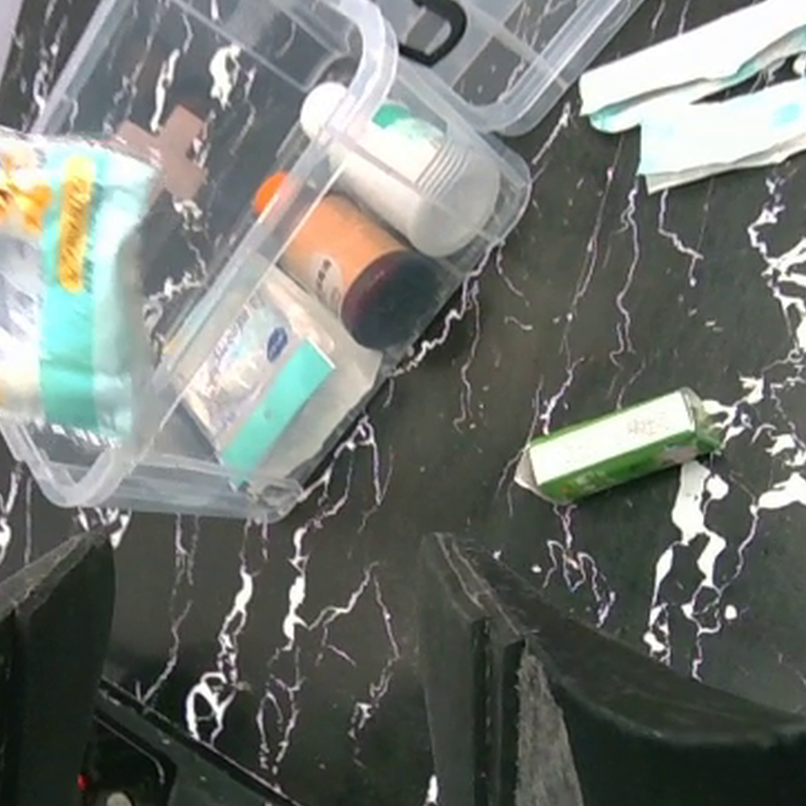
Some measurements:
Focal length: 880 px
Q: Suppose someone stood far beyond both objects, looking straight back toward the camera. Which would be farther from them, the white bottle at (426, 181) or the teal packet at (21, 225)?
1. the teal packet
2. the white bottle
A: 1
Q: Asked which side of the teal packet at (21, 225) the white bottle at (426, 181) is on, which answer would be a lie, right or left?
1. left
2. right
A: 1
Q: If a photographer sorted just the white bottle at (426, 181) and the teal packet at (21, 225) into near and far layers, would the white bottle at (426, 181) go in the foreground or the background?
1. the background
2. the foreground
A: 1
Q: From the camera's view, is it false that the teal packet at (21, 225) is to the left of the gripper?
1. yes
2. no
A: 2
